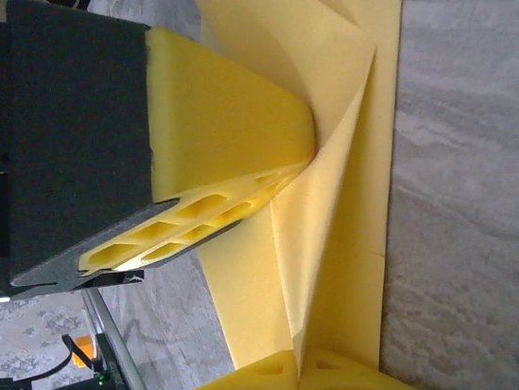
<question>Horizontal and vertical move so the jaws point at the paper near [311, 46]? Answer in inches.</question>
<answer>Move the gripper 0.1 in to the right and 2.9 in up.</answer>
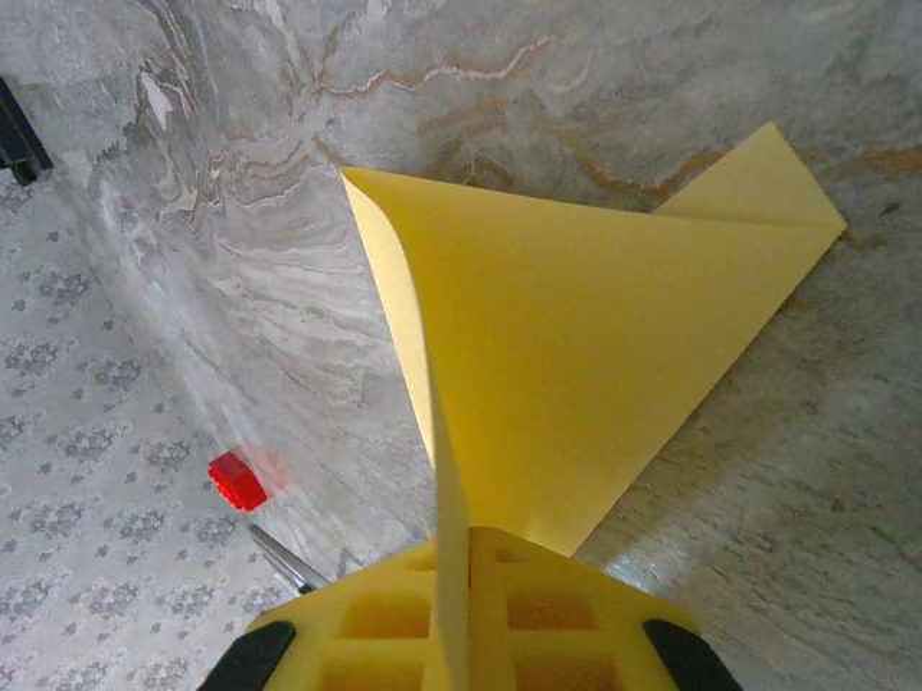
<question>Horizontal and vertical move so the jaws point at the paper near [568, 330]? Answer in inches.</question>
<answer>Move the gripper 0.6 in to the right and 1.5 in up.</answer>
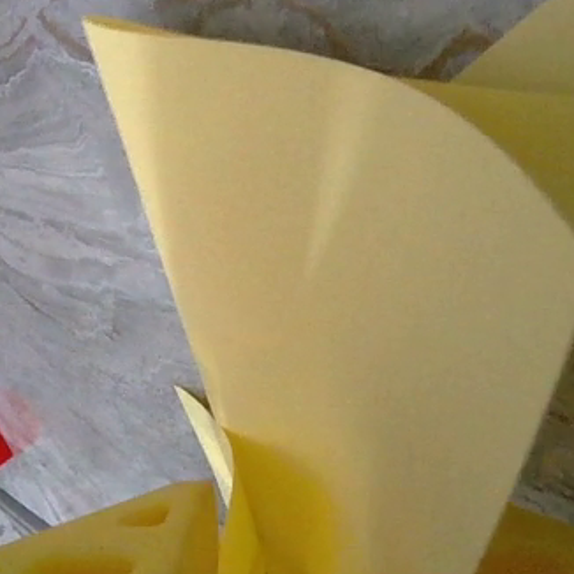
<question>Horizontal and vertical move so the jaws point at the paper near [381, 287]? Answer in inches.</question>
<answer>Move the gripper 0.3 in to the right and 1.5 in up.</answer>
